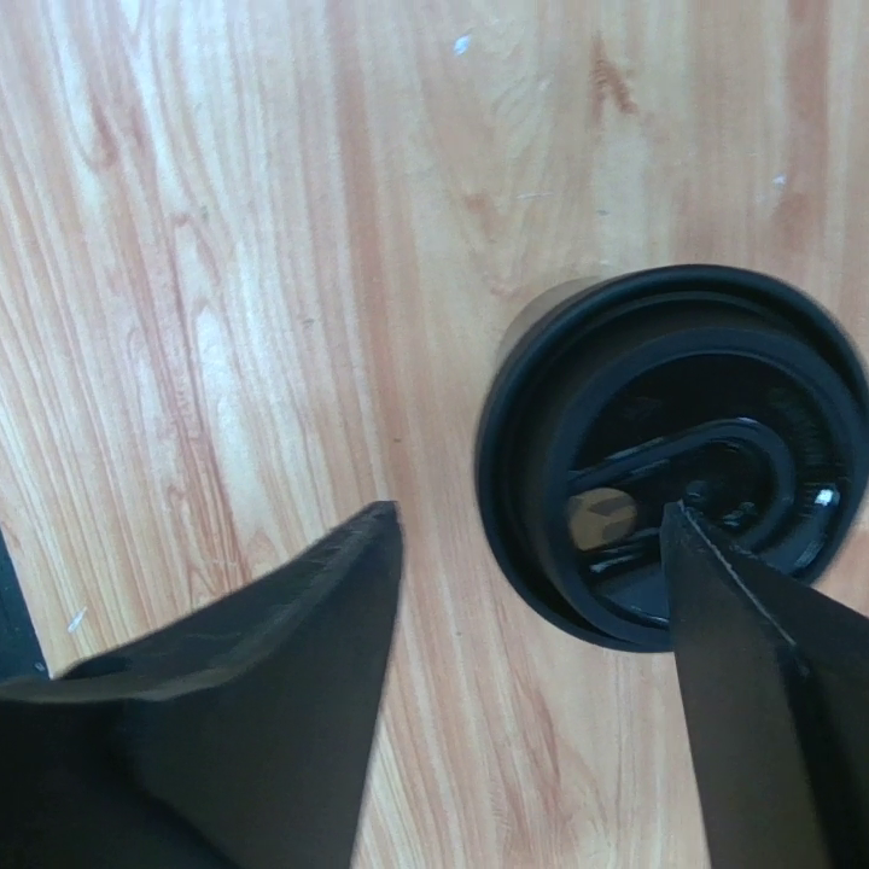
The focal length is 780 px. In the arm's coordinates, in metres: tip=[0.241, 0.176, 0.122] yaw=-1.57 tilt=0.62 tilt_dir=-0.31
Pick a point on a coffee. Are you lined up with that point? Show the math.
Coffee: pixel (675, 454)
Where the gripper would land if lowered straight down: (532, 520)
Error right in the picture ≈ 0.028 m
Error up in the picture ≈ 0.011 m
Picture right, in the arm's axes = (cos(yaw), sin(yaw)) = (cos(-1.57), sin(-1.57)) = (0.001, -1.000)
Picture up, in the arm's axes = (-sin(yaw), cos(yaw)) = (1.000, 0.001)
Move = error right × picture right + error up × picture up = 0.028 × (0.001, -1.000) + 0.011 × (1.000, 0.001) = (0.011, -0.028) m
Goal = tip + move = (0.241, 0.176) + (0.011, -0.028) = (0.252, 0.148) m
Distance to move = √(0.011² + (-0.028)²) = 0.030 m
Lined up (within 0.02 m)? 0.030 ≥ 0.02, so no
